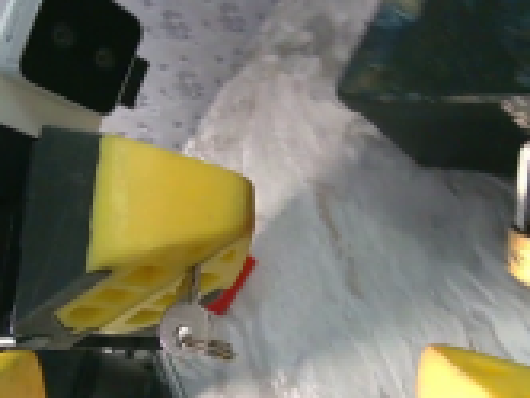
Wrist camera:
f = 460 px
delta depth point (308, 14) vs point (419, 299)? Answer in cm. about 28.2 cm
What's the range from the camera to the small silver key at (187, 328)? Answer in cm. about 11.6 cm
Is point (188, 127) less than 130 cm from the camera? yes
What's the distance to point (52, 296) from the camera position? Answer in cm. about 10.8 cm
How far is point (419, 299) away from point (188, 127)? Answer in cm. about 49.2 cm
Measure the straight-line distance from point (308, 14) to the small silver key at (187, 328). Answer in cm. about 52.1 cm
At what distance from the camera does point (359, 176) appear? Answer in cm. about 36.8 cm
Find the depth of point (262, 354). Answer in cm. about 35.6 cm
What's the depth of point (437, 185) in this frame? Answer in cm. about 31.0 cm
